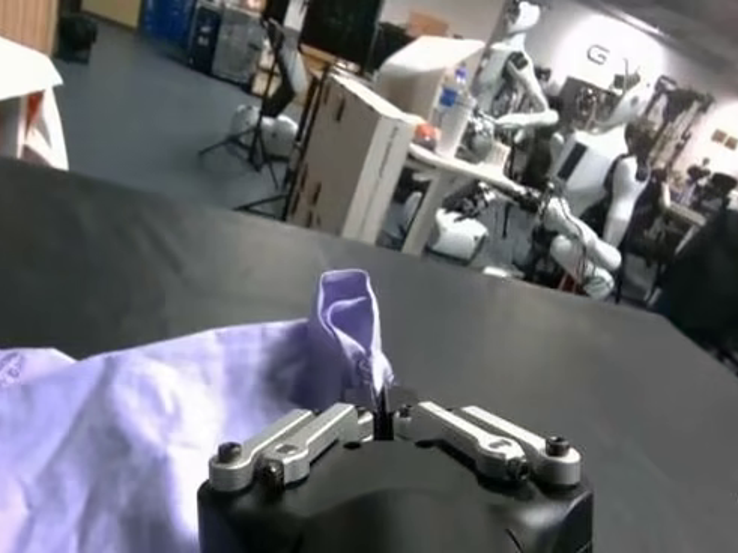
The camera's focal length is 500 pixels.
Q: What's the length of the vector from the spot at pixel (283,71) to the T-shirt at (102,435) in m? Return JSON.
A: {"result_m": 3.64}
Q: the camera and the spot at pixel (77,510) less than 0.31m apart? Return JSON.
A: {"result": true}
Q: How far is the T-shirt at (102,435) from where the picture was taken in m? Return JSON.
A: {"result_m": 0.24}
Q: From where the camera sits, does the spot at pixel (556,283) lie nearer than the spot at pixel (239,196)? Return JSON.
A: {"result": true}
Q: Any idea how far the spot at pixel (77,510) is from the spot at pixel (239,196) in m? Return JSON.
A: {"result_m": 2.74}
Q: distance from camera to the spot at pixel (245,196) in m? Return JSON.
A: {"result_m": 2.87}
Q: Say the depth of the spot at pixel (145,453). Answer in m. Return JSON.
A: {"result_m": 0.24}
